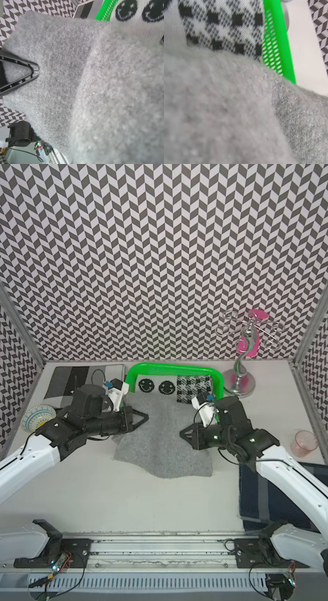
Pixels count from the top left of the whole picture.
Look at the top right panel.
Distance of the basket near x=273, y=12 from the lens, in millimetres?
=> 397 mm
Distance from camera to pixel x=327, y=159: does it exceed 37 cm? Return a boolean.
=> false
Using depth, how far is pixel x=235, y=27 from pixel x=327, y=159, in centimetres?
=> 24.6 cm
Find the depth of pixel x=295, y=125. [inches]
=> 6.2 in
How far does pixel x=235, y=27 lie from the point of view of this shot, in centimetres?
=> 34.3 cm
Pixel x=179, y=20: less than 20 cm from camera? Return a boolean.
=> false
